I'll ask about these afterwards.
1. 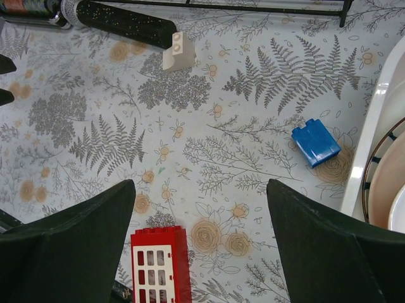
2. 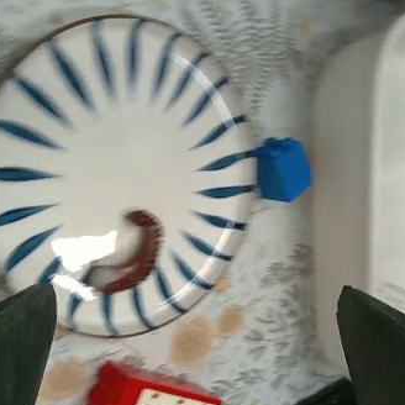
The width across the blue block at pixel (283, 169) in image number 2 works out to 44 mm.
